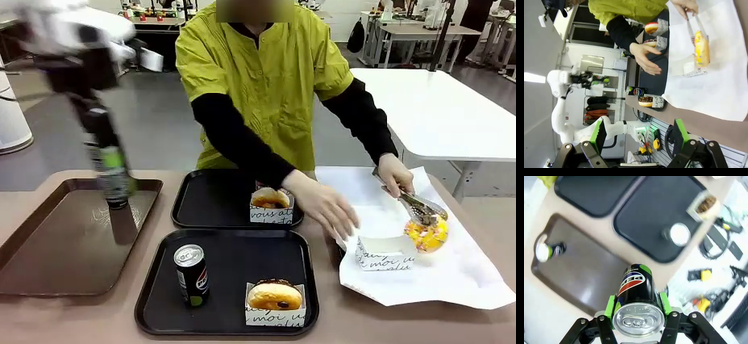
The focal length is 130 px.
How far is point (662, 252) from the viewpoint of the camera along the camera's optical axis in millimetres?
434

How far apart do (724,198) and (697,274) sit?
404 millimetres

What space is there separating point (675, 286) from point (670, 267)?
0.779 feet

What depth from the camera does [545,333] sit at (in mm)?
580

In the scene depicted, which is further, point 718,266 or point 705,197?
point 718,266

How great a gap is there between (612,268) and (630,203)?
23.0 centimetres

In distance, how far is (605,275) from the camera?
446mm

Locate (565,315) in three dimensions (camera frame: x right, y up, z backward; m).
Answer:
(-0.330, -0.250, -0.494)

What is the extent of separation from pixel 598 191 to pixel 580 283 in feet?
1.109

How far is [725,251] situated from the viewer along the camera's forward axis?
601 millimetres

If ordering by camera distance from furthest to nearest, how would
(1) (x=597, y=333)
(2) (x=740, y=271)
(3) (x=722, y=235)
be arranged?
(3) (x=722, y=235) → (2) (x=740, y=271) → (1) (x=597, y=333)

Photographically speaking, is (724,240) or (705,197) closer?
(705,197)

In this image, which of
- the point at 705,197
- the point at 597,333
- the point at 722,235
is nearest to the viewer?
the point at 597,333

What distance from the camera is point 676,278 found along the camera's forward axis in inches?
24.97

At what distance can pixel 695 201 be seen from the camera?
1.240 ft

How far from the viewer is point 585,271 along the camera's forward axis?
0.437 meters

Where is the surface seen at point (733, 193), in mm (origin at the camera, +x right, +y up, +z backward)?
(580, 408, -512)

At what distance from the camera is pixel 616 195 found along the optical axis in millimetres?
371

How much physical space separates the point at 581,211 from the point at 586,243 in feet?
0.367

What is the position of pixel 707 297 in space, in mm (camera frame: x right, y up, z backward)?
(429, -215, -656)

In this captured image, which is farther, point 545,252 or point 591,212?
point 591,212

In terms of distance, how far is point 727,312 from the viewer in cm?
66.5

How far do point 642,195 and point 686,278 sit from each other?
0.471m
